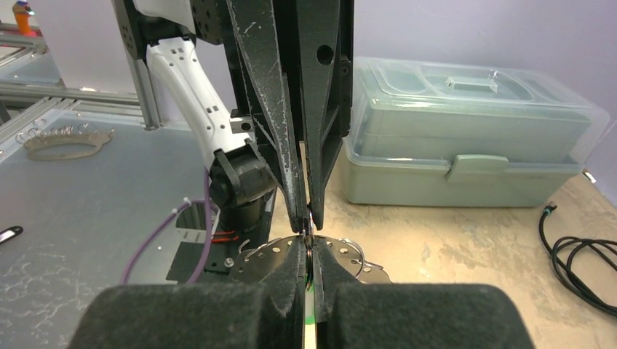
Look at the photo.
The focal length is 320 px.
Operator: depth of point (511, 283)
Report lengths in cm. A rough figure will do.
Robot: 49
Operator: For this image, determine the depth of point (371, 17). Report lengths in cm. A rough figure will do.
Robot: 58
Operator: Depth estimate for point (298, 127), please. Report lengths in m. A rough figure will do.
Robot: 0.15
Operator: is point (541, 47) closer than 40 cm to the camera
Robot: No.
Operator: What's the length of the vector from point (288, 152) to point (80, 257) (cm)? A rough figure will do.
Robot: 46
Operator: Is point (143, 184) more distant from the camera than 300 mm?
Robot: Yes.
